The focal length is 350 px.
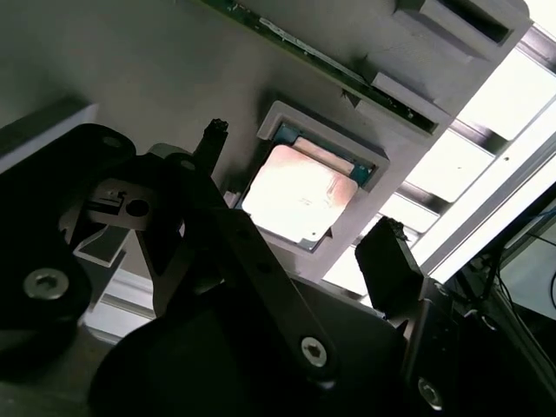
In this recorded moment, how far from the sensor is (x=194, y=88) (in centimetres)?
14.6

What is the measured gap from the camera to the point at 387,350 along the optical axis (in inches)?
3.14

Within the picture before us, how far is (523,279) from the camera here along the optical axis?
3.798ft

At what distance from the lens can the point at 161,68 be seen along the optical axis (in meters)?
0.142

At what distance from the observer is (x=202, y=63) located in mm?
141

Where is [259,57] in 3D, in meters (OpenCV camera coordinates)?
(-0.007, -0.060, 0.139)

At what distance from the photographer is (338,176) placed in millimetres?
151

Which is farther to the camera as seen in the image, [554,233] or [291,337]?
[554,233]

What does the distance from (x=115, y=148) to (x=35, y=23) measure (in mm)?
85

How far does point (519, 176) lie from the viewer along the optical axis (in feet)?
0.569

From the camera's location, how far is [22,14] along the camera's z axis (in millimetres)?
133

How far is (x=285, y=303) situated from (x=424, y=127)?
9.5 centimetres

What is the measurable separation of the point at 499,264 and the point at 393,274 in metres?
1.240

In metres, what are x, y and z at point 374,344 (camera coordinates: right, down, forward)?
(0.023, 0.032, 0.079)

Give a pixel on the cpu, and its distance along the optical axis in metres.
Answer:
(300,194), 0.156 metres

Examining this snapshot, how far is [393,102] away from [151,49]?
98 millimetres

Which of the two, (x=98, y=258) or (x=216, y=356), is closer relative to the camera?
(x=216, y=356)
